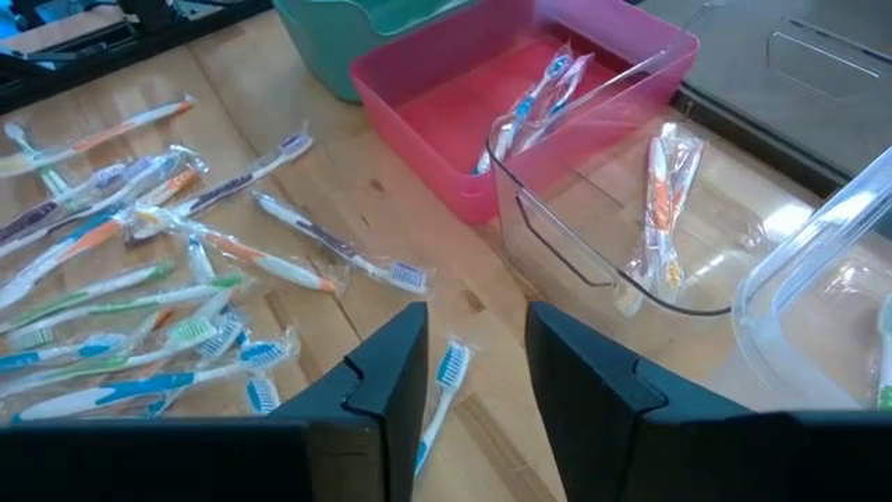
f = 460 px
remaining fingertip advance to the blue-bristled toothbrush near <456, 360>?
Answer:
The forward offset of the blue-bristled toothbrush near <456, 360> from the gripper's fingertips along the tool axis is 15.4 cm.
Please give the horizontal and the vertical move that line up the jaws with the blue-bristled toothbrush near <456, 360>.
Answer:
To line the gripper up with the blue-bristled toothbrush near <456, 360>, it should move 0.3 cm to the left and 11.6 cm down.
